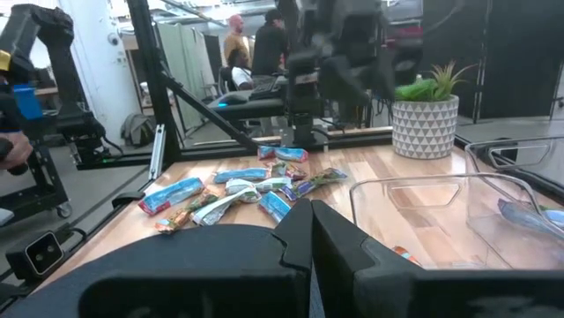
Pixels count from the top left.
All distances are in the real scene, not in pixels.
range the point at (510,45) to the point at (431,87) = 388 centimetres
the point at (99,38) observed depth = 346 centimetres
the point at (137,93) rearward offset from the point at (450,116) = 324 centimetres
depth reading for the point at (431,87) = 60 centimetres
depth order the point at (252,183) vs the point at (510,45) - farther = the point at (510,45)
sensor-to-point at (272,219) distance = 45 centimetres
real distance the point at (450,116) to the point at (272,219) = 43 centimetres
